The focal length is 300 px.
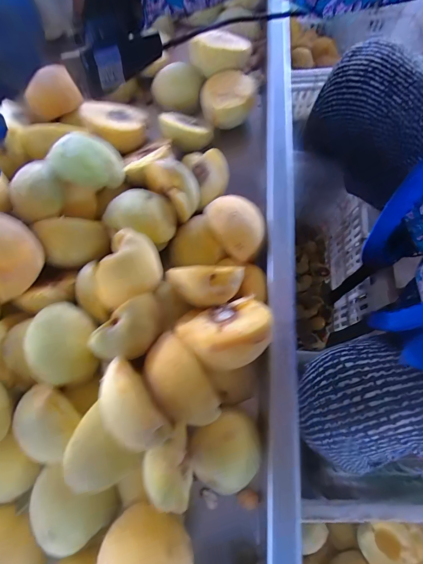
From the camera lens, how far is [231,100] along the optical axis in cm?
34.2

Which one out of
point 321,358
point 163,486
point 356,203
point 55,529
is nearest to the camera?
point 163,486

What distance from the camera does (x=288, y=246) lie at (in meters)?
0.28

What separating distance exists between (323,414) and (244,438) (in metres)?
0.08

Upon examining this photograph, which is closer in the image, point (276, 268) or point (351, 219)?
point (276, 268)

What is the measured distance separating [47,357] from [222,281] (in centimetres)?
14.5

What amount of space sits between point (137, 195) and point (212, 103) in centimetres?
15.5

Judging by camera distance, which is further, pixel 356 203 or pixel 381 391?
pixel 356 203

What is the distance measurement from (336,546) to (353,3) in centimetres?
60.7

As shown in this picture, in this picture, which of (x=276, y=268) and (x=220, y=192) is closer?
(x=276, y=268)

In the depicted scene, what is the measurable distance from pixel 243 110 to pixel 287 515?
396mm

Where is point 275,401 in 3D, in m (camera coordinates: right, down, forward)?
(0.051, 0.094, 0.237)

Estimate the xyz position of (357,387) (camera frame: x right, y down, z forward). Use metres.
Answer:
(0.124, 0.089, 0.255)

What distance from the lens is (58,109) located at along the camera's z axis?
0.35 metres

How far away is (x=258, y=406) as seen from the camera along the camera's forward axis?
0.909 feet

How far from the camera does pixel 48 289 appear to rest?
268mm

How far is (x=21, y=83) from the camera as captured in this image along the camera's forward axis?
181 mm

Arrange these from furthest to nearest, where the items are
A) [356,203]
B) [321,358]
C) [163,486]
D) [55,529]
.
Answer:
[356,203]
[321,358]
[55,529]
[163,486]

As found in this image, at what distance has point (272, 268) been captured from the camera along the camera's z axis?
0.897 feet

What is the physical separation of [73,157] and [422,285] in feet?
1.09

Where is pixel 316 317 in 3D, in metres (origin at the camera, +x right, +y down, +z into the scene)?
(0.224, 0.075, 0.642)

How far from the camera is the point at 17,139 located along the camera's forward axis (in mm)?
300

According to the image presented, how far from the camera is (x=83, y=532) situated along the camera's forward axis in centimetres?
22.8
